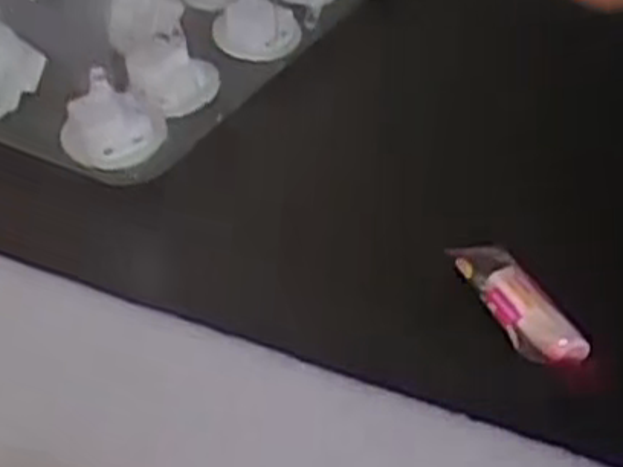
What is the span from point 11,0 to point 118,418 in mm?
234

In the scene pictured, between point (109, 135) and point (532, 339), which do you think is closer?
point (532, 339)

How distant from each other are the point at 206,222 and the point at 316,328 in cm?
6.1

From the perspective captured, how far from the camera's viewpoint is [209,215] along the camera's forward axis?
1.284ft

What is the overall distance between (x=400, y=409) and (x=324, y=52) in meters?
0.15

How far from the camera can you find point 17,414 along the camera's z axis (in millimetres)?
277

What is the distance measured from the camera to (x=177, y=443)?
27.5 cm

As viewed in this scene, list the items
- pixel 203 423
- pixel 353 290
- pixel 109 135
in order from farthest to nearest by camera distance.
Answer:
pixel 353 290 → pixel 109 135 → pixel 203 423

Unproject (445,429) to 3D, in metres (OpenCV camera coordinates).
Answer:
(0.034, 0.050, 0.273)

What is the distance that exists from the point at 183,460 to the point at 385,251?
0.468 ft

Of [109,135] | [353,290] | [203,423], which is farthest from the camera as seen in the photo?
[353,290]

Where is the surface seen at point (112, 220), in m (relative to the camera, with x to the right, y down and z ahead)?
(-0.075, -0.005, 0.404)

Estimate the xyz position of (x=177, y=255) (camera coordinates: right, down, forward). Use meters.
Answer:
(-0.051, 0.008, 0.408)

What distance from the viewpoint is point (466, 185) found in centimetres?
34.5

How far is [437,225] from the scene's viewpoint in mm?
370

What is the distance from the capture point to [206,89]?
383 mm

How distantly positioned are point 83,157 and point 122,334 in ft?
0.30

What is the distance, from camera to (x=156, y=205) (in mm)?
395

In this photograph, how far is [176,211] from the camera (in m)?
0.39

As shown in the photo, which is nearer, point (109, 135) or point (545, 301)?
point (545, 301)

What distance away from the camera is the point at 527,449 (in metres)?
0.27

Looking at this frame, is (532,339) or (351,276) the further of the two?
(351,276)
